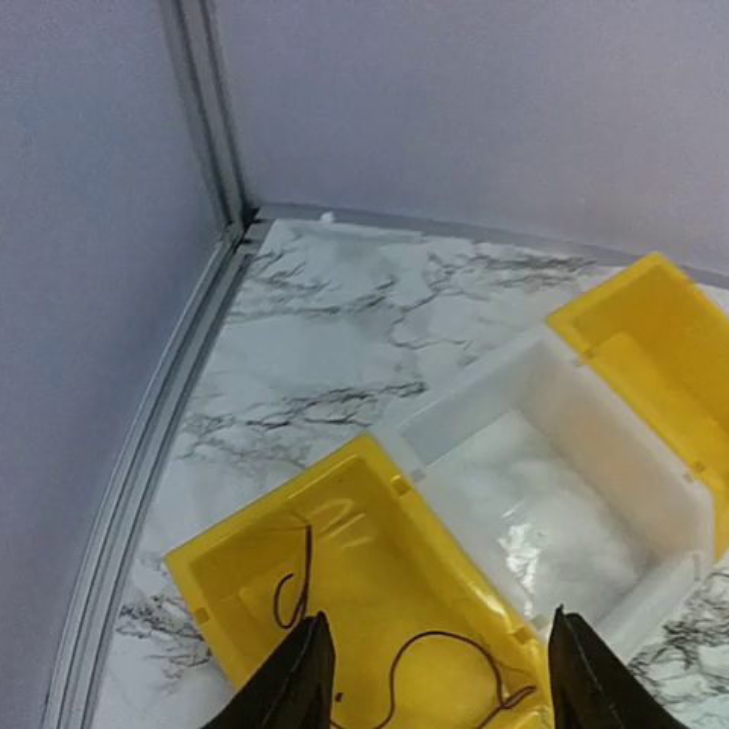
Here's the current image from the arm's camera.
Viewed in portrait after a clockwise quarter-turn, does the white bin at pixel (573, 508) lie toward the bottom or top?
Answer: bottom
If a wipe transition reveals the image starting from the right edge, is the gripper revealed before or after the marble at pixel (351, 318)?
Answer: before
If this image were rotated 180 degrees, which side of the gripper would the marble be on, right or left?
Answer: right
